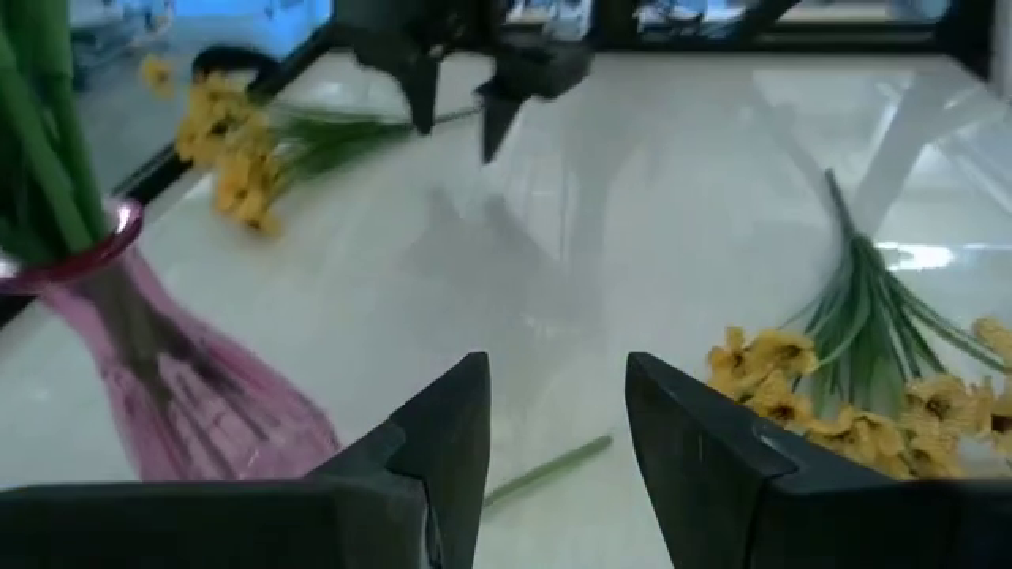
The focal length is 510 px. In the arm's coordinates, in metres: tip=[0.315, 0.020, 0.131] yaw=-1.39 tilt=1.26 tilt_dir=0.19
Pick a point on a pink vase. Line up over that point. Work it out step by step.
Pink vase: at (215, 419)
Spot straight below the gripper: below the picture
Gap right in the picture ≈ -0.107 m
Gap up in the picture ≈ 0.029 m
Picture right, in the arm's axes = (cos(yaw), sin(yaw)) = (cos(-1.39), sin(-1.39)) = (0.180, -0.984)
Picture up, in the arm's axes = (-sin(yaw), cos(yaw)) = (0.984, 0.180)
Move = gap right * picture right + gap up * picture up = -0.107 * (0.180, -0.984) + 0.029 * (0.984, 0.180) = (0.009, 0.111) m
New position = tip + move = (0.315, 0.020) + (0.009, 0.111) = (0.324, 0.131) m
Distance to move = sqrt(0.009^2 + 0.111^2) = 0.111 m
Lined up already (within 0.02 m)? 0.111 >= 0.02, so no
